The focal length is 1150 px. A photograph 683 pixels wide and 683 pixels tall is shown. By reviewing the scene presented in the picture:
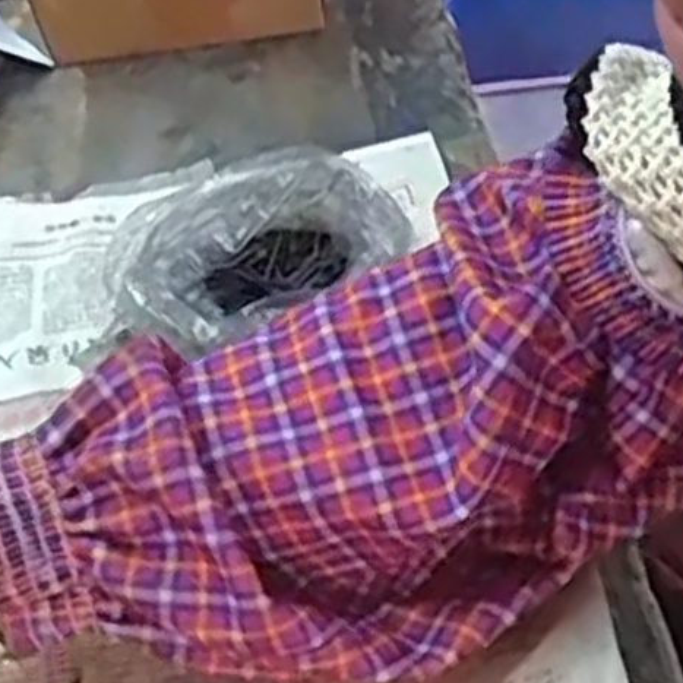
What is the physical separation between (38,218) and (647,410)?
13.08 inches

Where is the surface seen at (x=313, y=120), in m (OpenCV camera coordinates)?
(-0.014, -0.112, 0.599)

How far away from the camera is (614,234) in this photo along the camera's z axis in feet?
1.006

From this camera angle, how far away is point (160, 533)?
33.7 cm

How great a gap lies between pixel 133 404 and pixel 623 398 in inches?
5.65

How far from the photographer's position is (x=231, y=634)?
1.057 feet

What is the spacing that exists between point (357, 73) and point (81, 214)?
0.171 meters

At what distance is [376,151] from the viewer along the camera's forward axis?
1.877ft

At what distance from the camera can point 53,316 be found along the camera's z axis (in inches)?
20.11

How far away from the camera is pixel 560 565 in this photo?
0.362 metres

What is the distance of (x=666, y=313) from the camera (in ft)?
1.003

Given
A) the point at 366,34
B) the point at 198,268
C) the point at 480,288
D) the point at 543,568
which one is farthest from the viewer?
the point at 366,34

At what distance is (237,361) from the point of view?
36.0cm

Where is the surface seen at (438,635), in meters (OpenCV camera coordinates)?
(0.030, 0.091, 0.349)

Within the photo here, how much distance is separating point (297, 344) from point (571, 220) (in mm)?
93

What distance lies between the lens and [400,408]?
347 millimetres

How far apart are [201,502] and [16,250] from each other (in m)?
0.261

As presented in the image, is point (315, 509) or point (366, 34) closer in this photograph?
point (315, 509)

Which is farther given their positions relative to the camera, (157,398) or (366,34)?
(366,34)

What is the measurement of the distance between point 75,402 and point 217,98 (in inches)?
12.17

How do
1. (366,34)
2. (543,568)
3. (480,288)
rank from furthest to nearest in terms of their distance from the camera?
(366,34) > (543,568) > (480,288)

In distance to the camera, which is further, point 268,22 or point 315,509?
point 268,22

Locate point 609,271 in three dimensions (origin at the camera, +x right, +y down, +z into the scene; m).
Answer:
(0.073, -0.019, 0.310)
